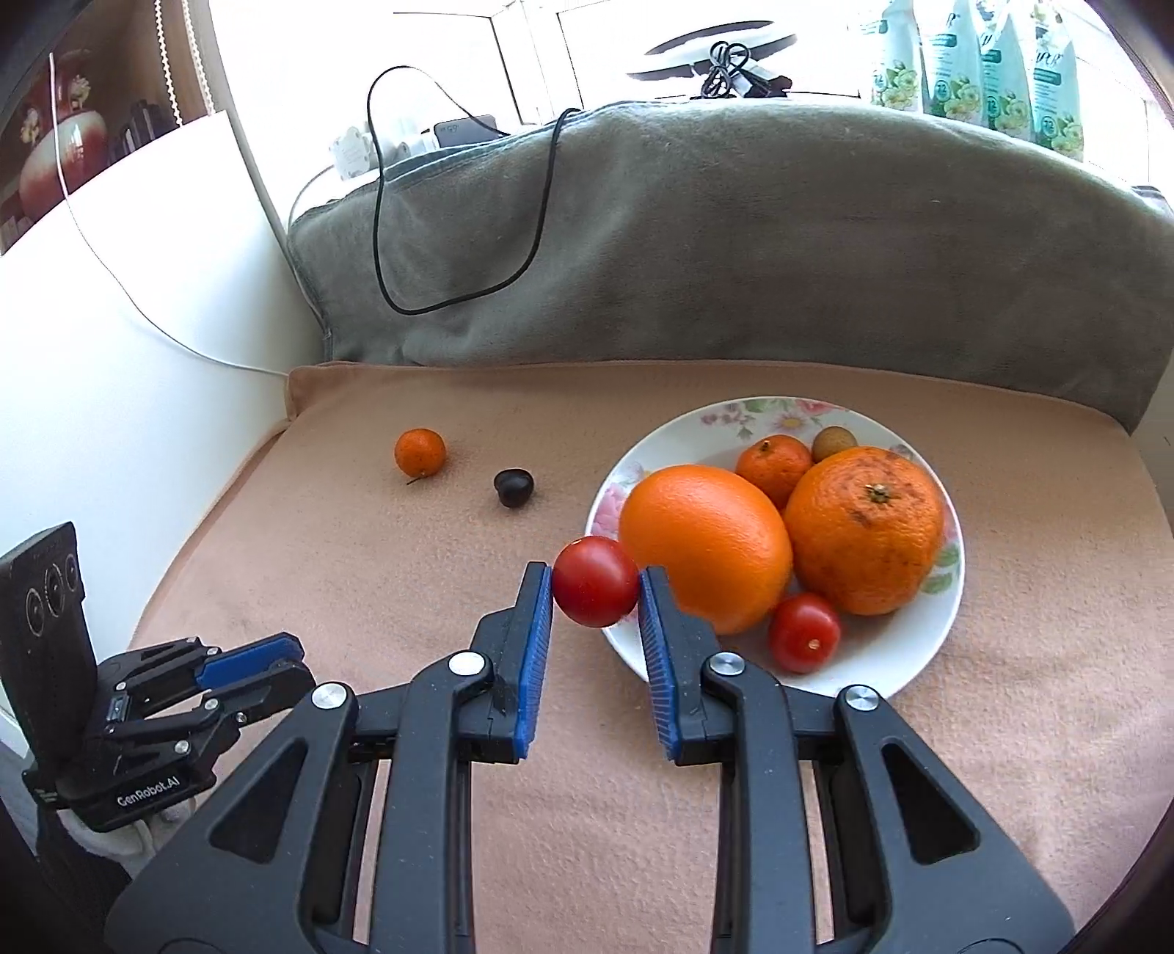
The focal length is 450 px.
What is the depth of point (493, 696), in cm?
7.3
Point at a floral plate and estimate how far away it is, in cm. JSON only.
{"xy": [882, 654], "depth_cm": 14.1}
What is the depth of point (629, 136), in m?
0.215
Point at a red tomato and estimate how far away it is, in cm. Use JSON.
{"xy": [596, 577], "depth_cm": 11.3}
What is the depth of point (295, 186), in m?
0.368
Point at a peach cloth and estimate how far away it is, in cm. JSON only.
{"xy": [320, 498], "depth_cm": 33.1}
